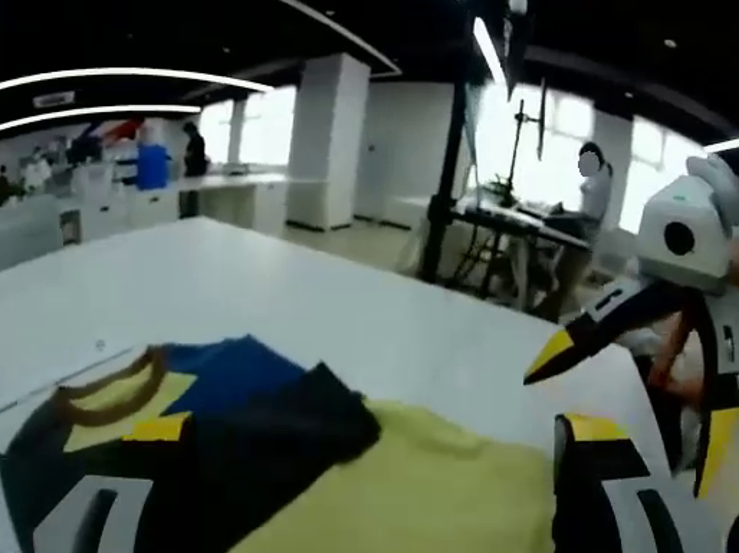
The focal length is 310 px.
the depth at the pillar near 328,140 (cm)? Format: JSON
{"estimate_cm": 387.5}

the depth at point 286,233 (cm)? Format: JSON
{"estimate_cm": 390.9}

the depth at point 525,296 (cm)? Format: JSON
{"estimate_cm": 176.0}

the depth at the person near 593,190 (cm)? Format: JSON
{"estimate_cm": 178.0}

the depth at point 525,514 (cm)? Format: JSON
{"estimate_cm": 14.3}

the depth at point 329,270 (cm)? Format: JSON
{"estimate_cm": 55.4}

